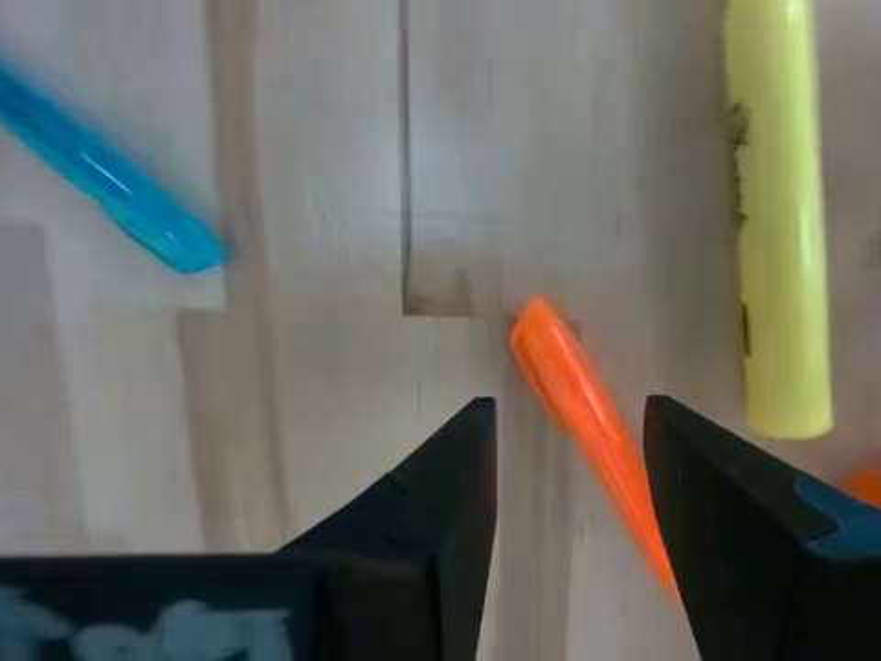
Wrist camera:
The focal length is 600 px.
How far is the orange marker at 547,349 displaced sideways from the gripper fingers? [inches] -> 0.2 in to the left.
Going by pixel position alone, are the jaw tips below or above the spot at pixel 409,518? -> Above.
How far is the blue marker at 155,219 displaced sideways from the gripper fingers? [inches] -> 3.7 in to the left.
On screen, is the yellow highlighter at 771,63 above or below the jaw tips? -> Above.
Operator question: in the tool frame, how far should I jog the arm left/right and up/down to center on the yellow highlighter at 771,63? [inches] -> 1.5 in to the right, then 2.5 in up.
